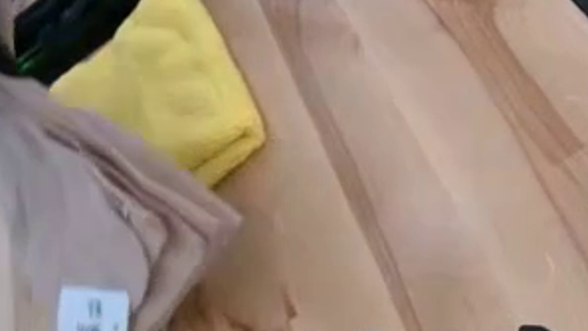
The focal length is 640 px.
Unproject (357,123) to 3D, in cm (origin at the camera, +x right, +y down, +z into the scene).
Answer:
(3.4, -2.1, 33.6)

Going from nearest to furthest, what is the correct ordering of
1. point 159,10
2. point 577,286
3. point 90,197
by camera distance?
point 577,286
point 90,197
point 159,10

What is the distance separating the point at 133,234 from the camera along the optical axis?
1.030ft

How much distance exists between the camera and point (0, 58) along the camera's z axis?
0.31 m

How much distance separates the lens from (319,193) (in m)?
0.33

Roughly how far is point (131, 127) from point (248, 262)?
119mm

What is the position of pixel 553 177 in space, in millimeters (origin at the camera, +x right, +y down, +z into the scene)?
(109, 4, 259)

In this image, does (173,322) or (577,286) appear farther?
(173,322)

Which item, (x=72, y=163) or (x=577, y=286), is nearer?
(x=577, y=286)

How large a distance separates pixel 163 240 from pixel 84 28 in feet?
0.80

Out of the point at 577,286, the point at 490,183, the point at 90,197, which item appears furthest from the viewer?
the point at 90,197

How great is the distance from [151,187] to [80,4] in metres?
0.24

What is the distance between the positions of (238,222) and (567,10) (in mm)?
187

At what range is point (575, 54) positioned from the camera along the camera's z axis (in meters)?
0.28

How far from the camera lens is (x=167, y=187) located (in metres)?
0.31

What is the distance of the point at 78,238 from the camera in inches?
13.14

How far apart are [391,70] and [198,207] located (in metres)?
0.12

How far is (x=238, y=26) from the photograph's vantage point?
0.43 metres

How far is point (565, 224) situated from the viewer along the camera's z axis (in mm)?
245

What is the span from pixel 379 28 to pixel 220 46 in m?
0.10

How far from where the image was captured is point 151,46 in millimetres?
426

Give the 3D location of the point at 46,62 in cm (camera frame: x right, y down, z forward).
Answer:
(-17.5, -7.2, 51.1)

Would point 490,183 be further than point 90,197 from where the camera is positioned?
No
